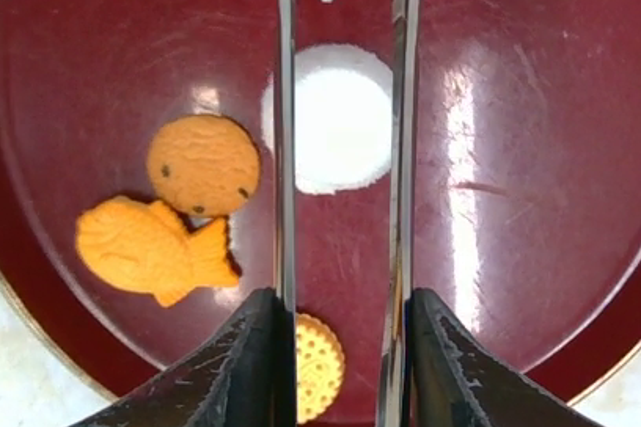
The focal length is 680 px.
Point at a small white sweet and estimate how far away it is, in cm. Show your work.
Location: (343, 77)
Opposite edges: (344, 44), (344, 190)
Size in the image = 190 − 44 = 146 px
Physical size ≈ 5.4 cm
Depth = focal length × physical size / size in the image = 680 × 5.4 / 146 = 25.2 cm
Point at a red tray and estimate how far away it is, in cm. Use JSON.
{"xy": [107, 30], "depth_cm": 25.9}
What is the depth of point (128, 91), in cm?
26.4
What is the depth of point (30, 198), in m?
0.268
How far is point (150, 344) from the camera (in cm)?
28.3
